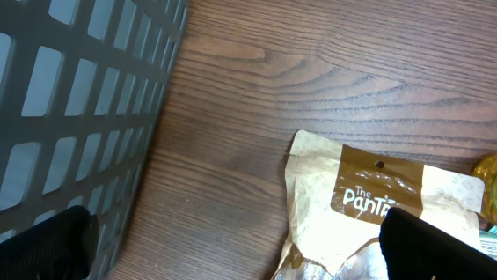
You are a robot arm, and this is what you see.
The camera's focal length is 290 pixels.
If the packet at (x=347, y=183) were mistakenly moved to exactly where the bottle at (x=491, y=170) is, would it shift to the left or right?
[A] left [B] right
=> B
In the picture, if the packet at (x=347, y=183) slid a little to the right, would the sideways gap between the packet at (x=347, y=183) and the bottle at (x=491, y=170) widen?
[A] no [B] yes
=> A
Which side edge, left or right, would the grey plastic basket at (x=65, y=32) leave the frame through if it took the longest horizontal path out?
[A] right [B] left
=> A
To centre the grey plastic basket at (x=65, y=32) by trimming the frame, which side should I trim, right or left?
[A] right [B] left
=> A
